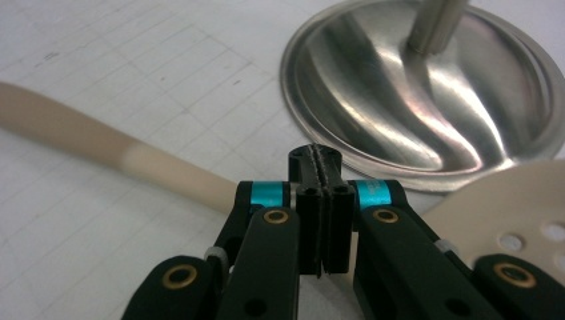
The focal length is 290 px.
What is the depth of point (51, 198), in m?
0.132
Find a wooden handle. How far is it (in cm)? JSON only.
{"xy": [36, 116], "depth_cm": 15.0}
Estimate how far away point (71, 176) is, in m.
0.138
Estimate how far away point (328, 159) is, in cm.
9.6
